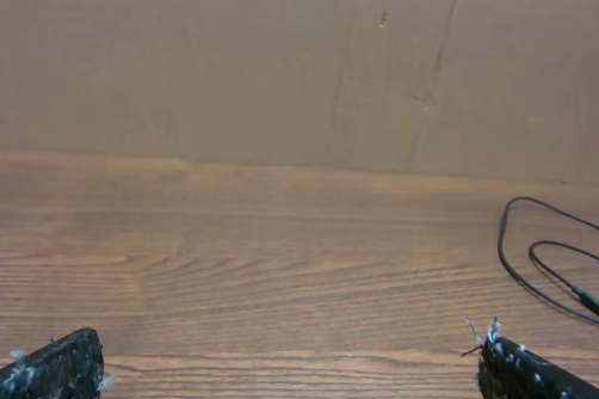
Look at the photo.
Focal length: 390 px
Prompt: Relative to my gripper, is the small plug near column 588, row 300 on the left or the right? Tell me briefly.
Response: Right, as far as I can tell.

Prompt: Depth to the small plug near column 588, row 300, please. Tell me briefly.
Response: Around 39.6 cm.

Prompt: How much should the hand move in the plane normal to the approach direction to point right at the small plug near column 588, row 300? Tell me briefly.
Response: Go 30.2 cm to the right and 18.1 cm down.

